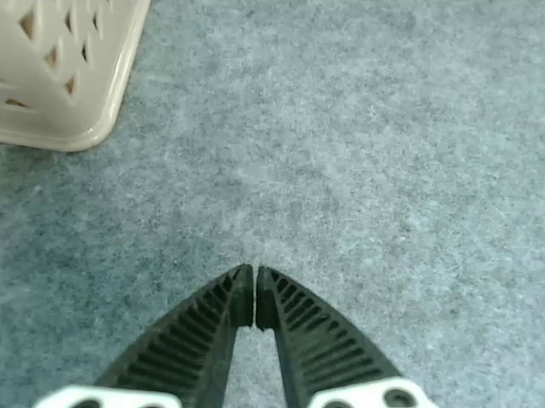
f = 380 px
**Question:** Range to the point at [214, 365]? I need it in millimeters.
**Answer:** ~88 mm

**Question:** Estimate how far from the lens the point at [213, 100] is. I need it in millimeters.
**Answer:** ~182 mm

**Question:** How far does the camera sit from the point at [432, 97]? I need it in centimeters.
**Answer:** ~19.6 cm

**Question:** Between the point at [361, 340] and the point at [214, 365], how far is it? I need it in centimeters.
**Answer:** ~3.5 cm

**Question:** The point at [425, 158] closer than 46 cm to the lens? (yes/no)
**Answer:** yes

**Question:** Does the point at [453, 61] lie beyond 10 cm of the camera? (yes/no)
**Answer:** yes

